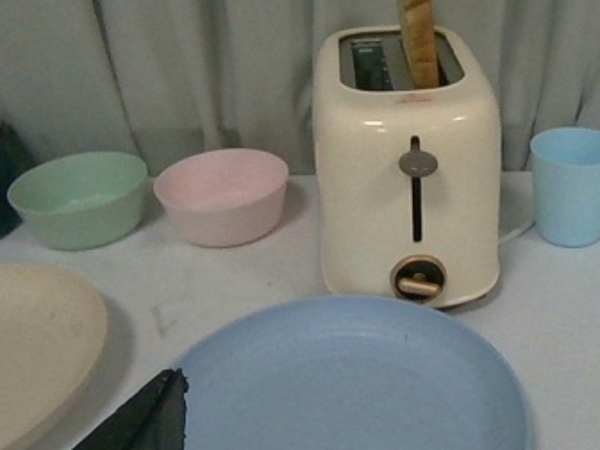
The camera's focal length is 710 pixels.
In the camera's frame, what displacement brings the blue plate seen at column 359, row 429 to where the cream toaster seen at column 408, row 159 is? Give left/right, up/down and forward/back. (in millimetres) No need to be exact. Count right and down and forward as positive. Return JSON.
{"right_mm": 29, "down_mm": -164, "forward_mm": 17}
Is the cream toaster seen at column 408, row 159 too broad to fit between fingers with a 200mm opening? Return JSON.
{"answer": false}
